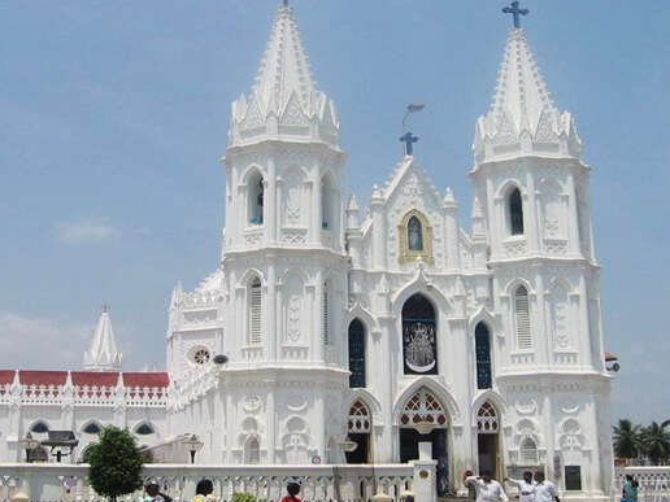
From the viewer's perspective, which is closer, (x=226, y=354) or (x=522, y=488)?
(x=522, y=488)

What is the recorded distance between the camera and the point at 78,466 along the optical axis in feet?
81.4

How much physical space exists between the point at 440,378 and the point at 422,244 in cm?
584

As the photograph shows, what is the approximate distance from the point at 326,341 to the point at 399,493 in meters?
11.9

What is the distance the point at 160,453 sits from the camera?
155 feet

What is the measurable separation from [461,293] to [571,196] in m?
6.17

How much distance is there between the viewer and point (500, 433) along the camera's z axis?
128 feet

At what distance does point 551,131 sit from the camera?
4074 centimetres

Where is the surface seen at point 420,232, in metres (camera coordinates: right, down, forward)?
(3.66, -0.78, 41.15)

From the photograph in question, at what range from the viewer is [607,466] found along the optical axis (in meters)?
38.4

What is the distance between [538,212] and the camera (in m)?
39.9

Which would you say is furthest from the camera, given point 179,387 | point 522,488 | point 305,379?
point 179,387

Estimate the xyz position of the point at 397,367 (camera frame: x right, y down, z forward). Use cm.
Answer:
(257, 479, 3895)

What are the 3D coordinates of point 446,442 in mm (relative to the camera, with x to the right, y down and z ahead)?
(4541, 7877, 39016)

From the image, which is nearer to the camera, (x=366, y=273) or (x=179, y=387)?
(x=366, y=273)

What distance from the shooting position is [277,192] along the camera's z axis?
37.4m

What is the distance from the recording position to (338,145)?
39783 mm

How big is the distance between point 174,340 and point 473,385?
30264 millimetres

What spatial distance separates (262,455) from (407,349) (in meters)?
8.06

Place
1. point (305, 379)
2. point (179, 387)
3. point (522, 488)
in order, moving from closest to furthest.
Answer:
point (522, 488) → point (305, 379) → point (179, 387)

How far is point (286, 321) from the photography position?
36.6 metres

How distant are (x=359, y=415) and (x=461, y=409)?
4202 millimetres
